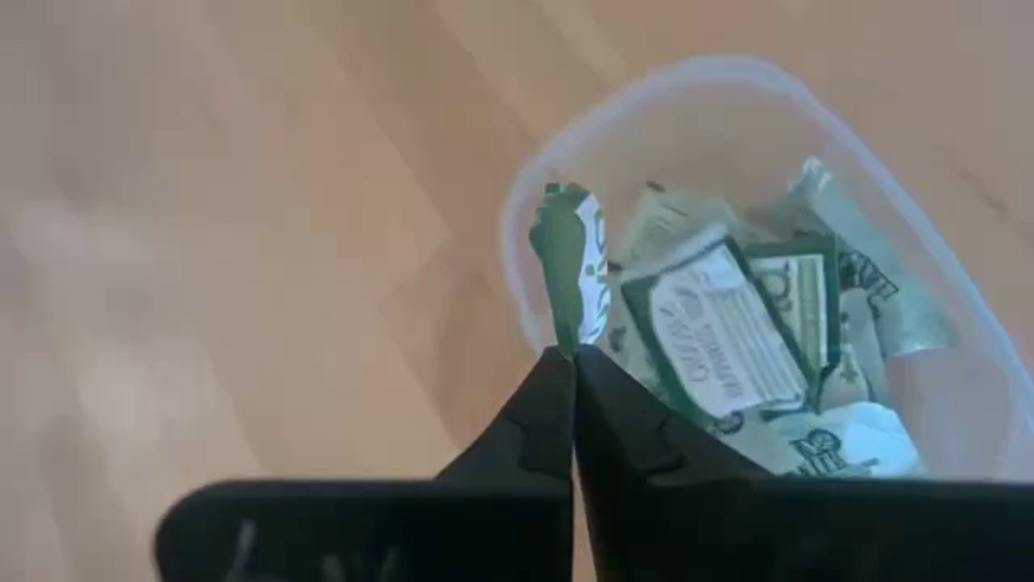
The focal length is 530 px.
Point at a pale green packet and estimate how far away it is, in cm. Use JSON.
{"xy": [569, 236], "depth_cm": 10.9}
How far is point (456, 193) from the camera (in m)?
0.21
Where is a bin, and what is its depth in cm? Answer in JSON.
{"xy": [713, 128], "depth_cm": 18.0}
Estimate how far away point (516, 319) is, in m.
0.20
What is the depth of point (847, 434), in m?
0.14
